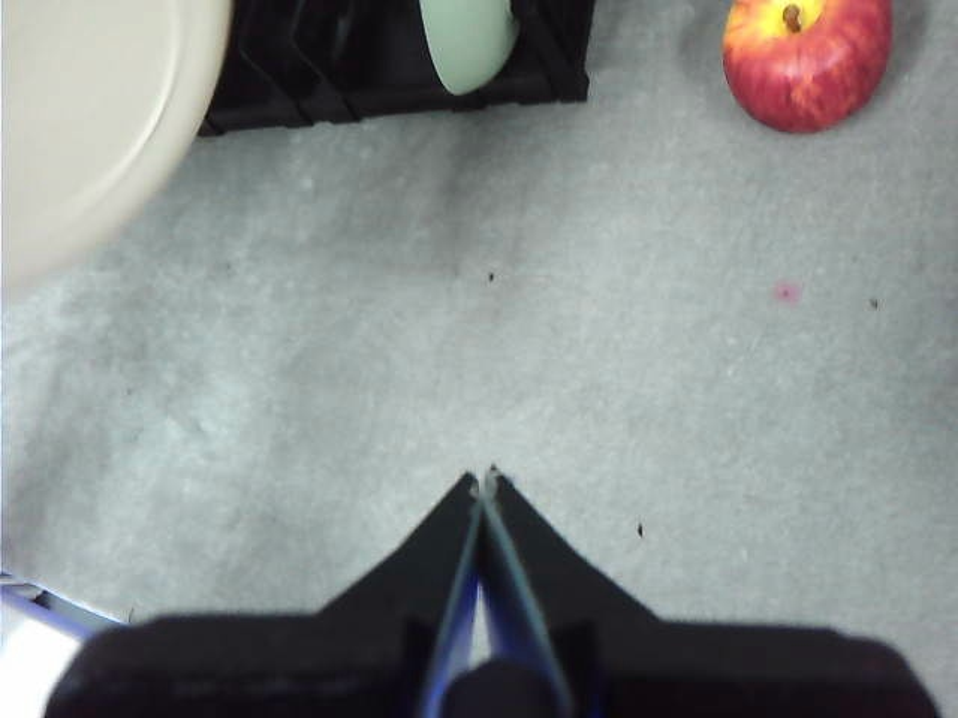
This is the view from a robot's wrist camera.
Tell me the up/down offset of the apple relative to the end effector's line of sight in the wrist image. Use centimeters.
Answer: up by 8.5 centimeters
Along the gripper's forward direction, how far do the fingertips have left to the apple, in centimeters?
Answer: 20.7 centimeters
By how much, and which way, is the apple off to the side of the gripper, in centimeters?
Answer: right by 13.2 centimeters
